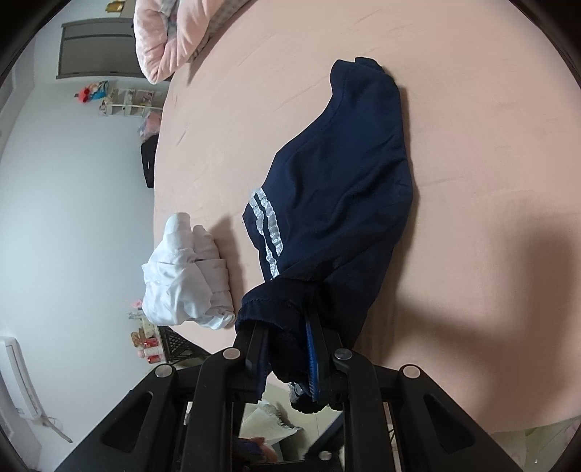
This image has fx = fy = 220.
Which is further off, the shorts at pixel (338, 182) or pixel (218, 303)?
pixel (218, 303)

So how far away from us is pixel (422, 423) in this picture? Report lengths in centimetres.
4.8 cm

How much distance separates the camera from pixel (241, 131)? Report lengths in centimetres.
31.2 cm

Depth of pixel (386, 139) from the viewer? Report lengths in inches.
5.9 in

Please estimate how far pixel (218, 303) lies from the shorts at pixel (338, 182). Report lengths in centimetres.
24.3 cm

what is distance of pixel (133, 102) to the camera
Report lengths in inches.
61.5 in

